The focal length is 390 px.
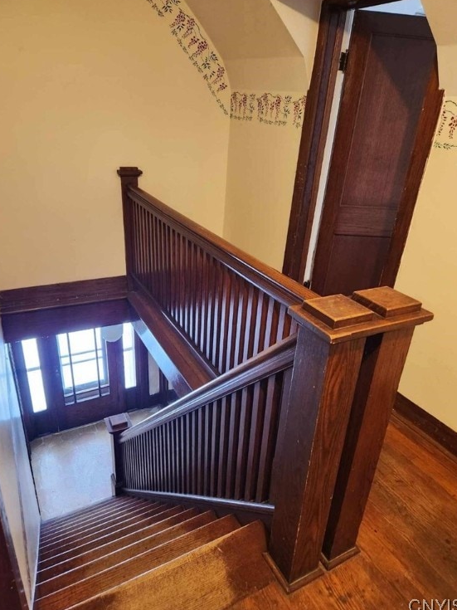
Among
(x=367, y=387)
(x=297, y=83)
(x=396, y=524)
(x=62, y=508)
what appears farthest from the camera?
(x=62, y=508)

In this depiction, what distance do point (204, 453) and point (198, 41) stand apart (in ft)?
9.43

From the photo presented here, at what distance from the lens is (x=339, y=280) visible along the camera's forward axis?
9.24 ft

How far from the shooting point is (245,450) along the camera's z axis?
1.45 meters

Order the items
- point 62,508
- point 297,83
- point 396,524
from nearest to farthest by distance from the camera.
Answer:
point 396,524, point 297,83, point 62,508

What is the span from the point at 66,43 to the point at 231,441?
269 centimetres

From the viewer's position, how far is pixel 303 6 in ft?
7.19

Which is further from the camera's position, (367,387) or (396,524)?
(396,524)

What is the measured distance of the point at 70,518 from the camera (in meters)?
3.11

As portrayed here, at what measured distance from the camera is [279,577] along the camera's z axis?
1.22 meters

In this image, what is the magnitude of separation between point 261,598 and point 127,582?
413 millimetres

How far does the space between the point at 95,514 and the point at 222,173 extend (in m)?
2.92

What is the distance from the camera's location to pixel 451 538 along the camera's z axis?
1476 millimetres

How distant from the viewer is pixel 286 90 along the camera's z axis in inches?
102

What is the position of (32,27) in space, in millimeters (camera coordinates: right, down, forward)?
(-1225, -1733, 2442)

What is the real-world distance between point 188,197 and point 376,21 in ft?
5.82

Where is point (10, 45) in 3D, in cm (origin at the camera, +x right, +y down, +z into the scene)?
(-136, -161, 243)

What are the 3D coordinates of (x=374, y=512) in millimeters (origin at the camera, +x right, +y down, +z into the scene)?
(583, 827, 1553)

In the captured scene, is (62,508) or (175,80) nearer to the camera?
(175,80)

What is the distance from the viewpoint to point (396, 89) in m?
2.41

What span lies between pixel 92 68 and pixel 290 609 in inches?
124

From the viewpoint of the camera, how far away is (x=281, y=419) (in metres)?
1.22

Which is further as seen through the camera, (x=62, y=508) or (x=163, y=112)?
(x=62, y=508)
